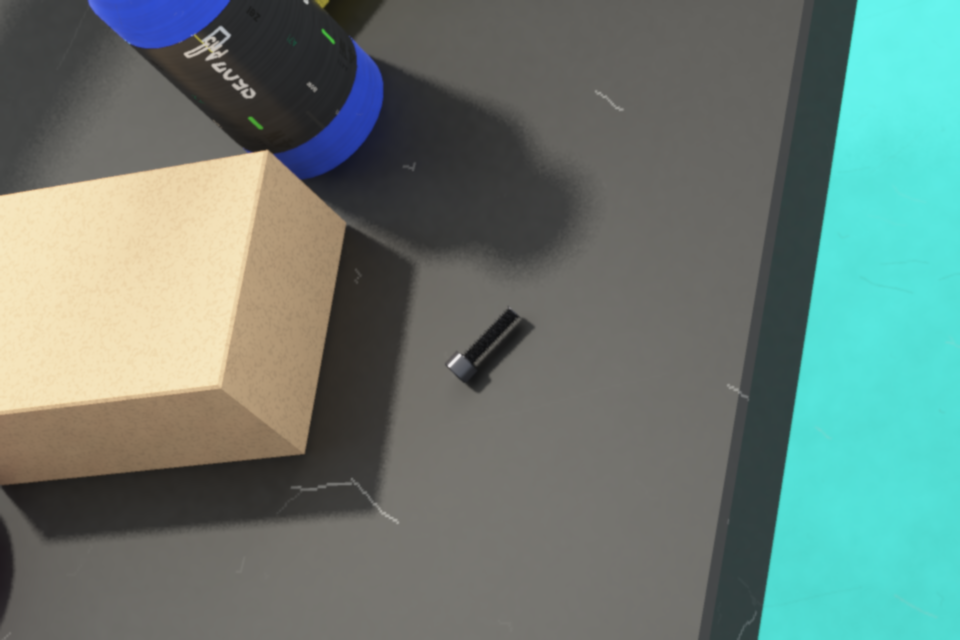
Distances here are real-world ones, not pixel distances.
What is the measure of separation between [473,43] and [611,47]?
0.05 meters

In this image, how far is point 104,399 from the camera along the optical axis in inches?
27.89

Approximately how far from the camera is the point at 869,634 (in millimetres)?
1466

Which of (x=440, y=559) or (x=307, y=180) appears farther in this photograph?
(x=307, y=180)

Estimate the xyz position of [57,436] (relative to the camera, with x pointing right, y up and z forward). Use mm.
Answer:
(-118, -32, 734)

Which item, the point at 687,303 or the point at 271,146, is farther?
the point at 271,146

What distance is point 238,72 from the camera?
728mm

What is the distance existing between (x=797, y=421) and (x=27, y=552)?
0.86 metres

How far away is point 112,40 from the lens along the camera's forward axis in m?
0.84

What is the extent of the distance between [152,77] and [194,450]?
0.15 m

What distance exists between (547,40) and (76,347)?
158mm

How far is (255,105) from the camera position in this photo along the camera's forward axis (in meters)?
0.74

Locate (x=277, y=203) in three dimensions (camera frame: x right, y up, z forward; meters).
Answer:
(-0.056, 0.032, 0.724)

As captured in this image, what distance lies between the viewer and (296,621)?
69.7cm

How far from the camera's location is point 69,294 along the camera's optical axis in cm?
73.3

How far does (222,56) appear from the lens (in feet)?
2.37
